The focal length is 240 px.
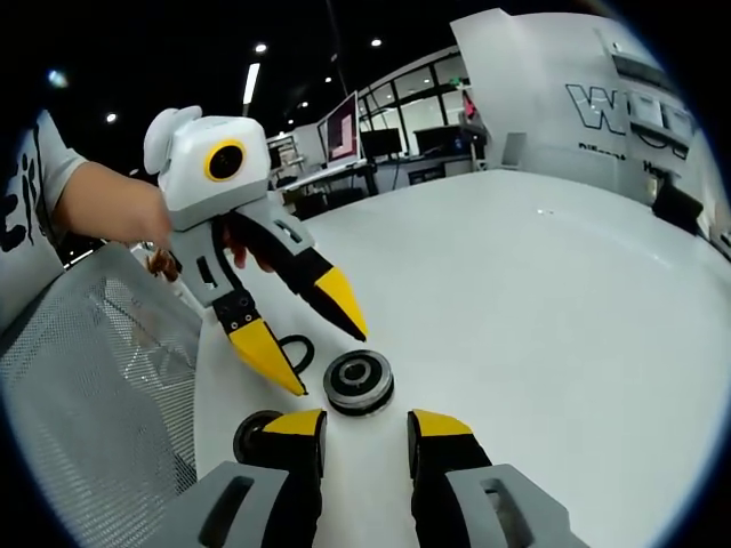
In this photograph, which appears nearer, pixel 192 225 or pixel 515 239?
pixel 192 225

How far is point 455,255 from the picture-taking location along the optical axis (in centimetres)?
26.2

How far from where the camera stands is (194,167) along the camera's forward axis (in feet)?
0.30

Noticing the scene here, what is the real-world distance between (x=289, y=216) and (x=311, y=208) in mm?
2443

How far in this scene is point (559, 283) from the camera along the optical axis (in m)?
0.18

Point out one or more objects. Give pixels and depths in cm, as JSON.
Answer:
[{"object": "wheel", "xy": [358, 383], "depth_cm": 13.0}]

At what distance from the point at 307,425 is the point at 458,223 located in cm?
34.4

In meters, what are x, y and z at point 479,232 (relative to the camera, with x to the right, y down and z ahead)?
(0.152, -0.080, 0.300)

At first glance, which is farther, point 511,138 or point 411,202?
point 511,138

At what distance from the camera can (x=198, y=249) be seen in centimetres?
12.1

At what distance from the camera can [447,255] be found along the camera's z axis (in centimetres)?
26.7

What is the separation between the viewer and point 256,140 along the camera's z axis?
0.11 metres

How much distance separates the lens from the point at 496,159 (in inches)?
63.59

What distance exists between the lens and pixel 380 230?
38.6 centimetres

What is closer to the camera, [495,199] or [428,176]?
[495,199]

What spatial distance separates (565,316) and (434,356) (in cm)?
11.5

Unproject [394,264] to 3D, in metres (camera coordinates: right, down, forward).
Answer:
(0.030, -0.030, 0.275)

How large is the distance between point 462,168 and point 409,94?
184.0 centimetres
